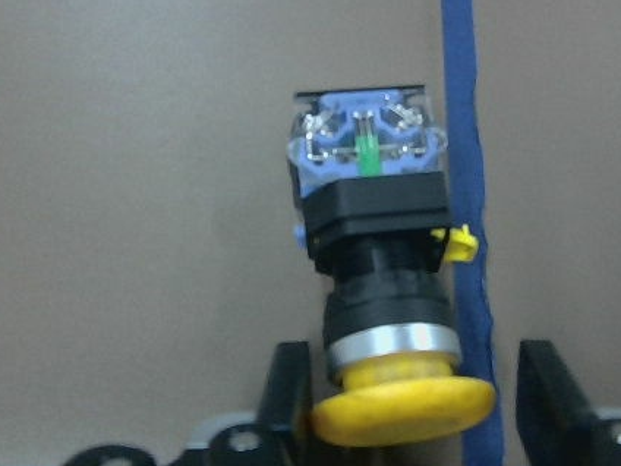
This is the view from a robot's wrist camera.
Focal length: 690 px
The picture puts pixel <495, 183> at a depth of 7.3 inches.
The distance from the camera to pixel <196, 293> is 6.9 inches.
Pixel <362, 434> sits 5.5 inches from the camera.
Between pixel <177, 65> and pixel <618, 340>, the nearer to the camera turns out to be pixel <618, 340>.
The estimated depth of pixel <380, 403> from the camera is 5.4 inches.
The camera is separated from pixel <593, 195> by 7.2 inches.
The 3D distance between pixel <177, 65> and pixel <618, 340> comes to 5.6 inches.
